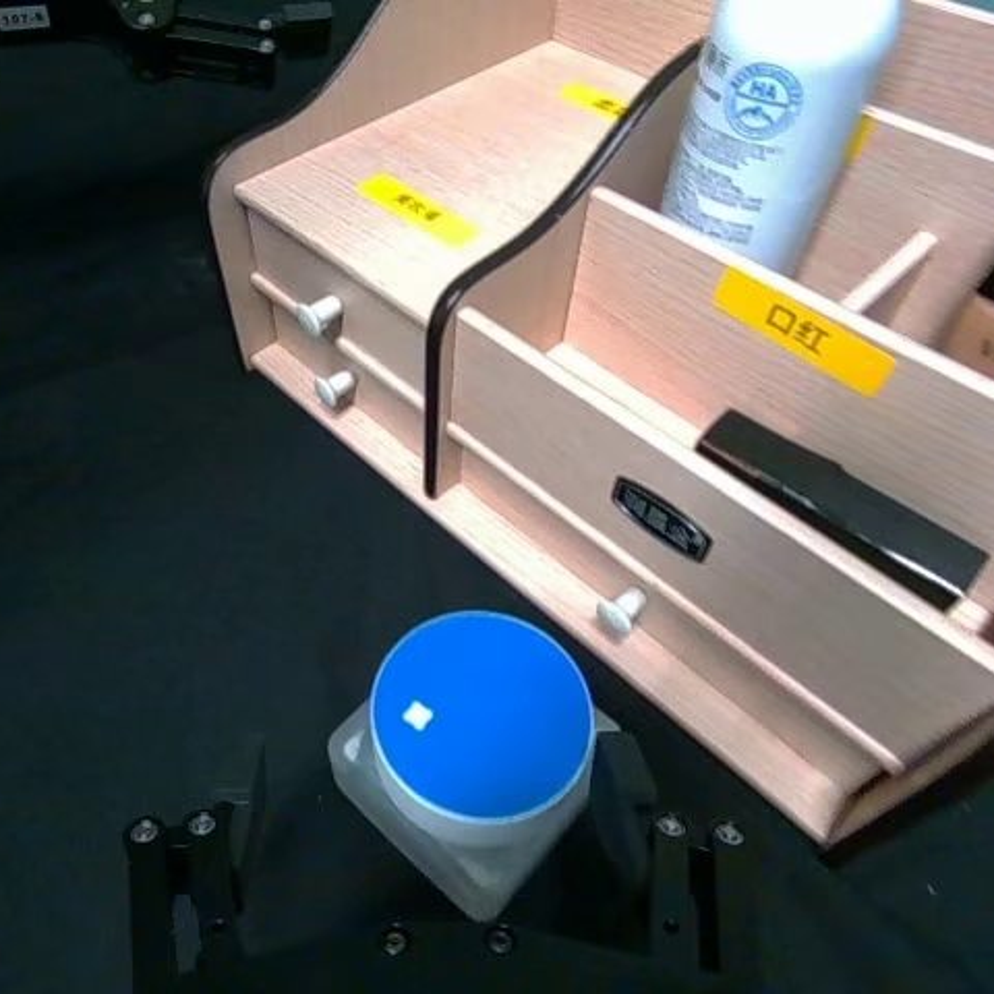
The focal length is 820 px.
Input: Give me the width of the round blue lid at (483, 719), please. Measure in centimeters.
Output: 5.4 centimeters
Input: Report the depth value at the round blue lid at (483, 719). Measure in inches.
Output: 7.8 inches
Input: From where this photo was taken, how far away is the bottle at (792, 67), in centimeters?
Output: 19.4 centimeters
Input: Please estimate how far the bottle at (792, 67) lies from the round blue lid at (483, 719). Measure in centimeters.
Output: 17.4 centimeters
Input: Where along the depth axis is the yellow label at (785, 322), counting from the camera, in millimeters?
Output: 217 millimeters
